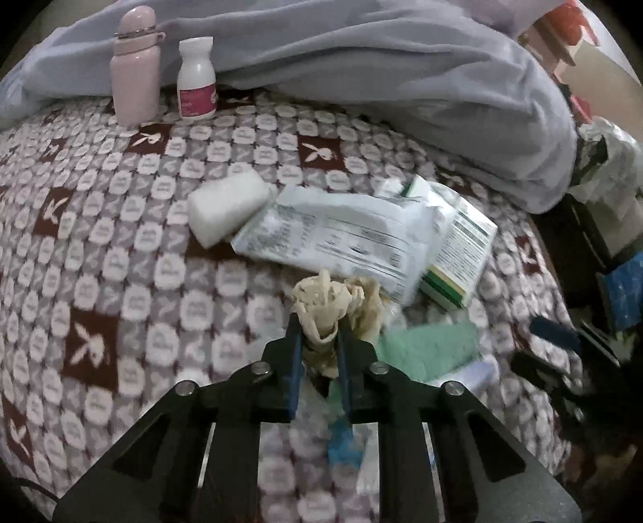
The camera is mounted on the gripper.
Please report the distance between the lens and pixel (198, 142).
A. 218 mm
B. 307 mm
A

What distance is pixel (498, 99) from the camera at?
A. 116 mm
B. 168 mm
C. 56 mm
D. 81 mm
B

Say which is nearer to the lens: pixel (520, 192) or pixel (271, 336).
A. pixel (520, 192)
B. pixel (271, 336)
B

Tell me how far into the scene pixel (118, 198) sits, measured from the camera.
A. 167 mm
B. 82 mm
A

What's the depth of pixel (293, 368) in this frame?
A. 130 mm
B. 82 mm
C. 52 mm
B

